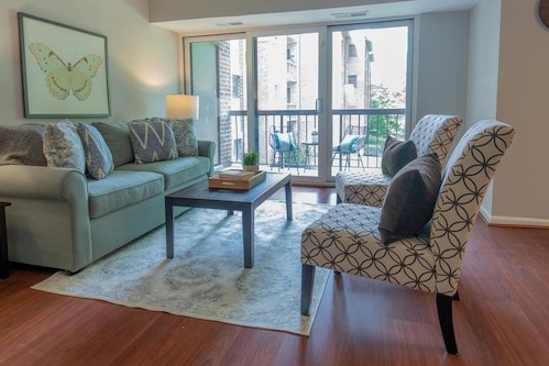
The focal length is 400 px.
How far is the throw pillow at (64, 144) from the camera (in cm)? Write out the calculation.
Edges: (64, 121), (64, 167)
Actual span ≈ 31.6 cm
Apparent span = 167 - 121 = 46 px
Distance = focal length × actual span / apparent span = 400 × 31.6 / 46 = 274.8 cm
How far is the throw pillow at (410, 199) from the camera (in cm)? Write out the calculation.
Edges: (424, 155), (399, 239)
Actual span ≈ 37.0 cm
Apparent span = √((424 - 399)² + (239 - 155)²) = 88 px
Distance = focal length × actual span / apparent span = 400 × 37.0 / 88 = 168.2 cm
